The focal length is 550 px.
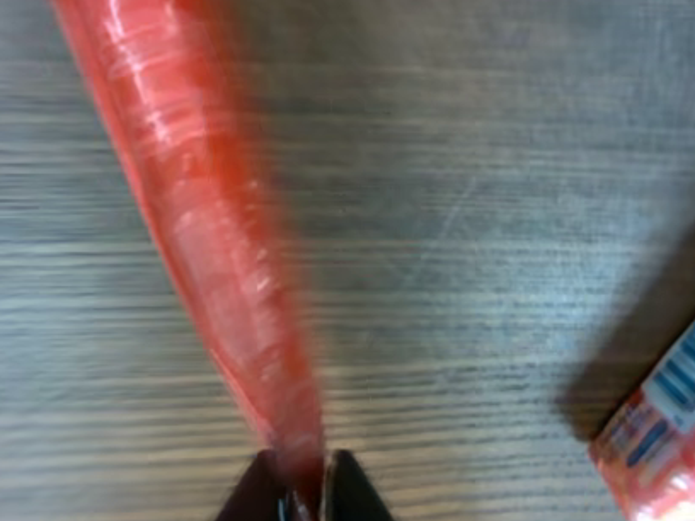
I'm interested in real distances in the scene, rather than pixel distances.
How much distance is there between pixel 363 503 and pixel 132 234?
0.065m

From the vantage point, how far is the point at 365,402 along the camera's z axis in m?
0.135

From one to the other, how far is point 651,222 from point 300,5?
0.270ft

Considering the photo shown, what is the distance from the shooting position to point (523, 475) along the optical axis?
0.517 ft

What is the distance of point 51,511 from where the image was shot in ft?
0.466

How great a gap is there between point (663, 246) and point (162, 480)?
13.2 centimetres

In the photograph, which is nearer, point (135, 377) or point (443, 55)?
point (443, 55)

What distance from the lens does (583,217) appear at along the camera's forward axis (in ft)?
0.376

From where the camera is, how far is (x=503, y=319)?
0.126 metres

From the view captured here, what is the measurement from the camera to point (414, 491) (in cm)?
15.5

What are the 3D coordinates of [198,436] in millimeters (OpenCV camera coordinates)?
(-37, 44, 134)

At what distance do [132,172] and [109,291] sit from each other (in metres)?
0.027

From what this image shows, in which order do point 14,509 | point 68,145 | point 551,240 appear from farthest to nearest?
point 14,509, point 551,240, point 68,145

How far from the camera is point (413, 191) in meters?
0.107

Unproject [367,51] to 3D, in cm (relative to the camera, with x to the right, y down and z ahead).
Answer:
(0.3, -3.4, 9.2)

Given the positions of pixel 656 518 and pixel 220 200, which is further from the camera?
pixel 656 518

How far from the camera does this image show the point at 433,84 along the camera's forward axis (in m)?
0.097

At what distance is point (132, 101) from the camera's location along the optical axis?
0.090 m

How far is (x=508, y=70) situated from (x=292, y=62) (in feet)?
0.121

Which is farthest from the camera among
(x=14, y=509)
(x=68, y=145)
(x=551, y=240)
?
(x=14, y=509)

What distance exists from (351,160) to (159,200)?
36 mm

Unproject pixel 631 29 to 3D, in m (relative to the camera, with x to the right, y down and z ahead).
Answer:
(0.047, -0.039, 0.096)
